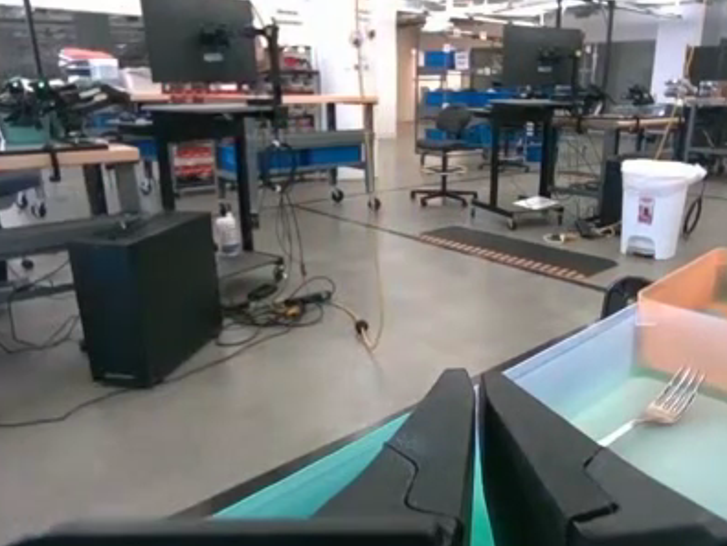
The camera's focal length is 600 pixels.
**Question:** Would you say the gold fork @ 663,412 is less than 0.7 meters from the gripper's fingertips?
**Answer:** yes

